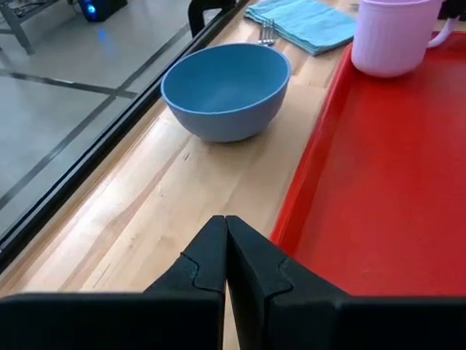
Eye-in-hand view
Shifting the gripper to the camera's right: is that moving closer to the pink mug?
A. no
B. yes
=> B
If the camera image were accidentally flipped horizontally twice, which side of the gripper would the pink mug be on, left or right?
A. right
B. left
=> A
